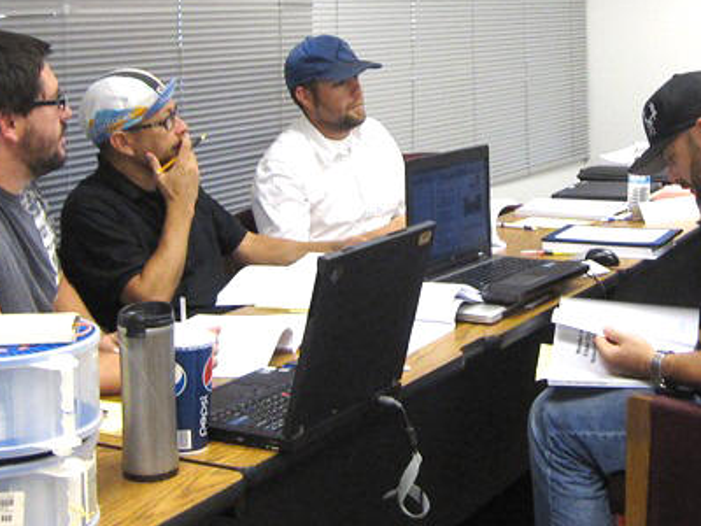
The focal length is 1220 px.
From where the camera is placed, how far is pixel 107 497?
1.60m

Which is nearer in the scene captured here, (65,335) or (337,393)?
(65,335)

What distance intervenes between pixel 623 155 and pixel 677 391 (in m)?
2.26

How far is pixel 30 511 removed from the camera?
1409 millimetres

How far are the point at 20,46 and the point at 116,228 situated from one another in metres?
0.60

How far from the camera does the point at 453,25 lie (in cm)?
491

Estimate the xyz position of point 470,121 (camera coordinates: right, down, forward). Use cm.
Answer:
(50, -59, 508)

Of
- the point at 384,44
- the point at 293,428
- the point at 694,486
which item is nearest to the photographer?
the point at 293,428

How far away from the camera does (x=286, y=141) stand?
3.49m

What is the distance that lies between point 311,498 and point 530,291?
0.79m

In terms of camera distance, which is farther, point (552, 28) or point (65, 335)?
point (552, 28)

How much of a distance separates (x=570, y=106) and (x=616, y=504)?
151 inches

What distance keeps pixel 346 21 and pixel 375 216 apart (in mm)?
977

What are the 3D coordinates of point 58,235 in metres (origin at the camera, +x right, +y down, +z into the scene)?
(-0.75, -0.07, 3.18)

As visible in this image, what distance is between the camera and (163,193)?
2.85 metres

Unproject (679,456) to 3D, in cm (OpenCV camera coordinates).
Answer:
(57, 34, 212)

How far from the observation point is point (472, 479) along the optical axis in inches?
106

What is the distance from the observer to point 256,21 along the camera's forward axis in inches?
154

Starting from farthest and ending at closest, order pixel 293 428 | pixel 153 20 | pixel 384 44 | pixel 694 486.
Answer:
pixel 384 44 > pixel 153 20 > pixel 694 486 > pixel 293 428

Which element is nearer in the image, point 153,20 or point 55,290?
point 55,290

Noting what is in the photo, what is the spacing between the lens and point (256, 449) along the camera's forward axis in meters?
1.77

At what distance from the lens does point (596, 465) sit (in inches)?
92.4

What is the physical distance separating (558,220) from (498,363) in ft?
3.57
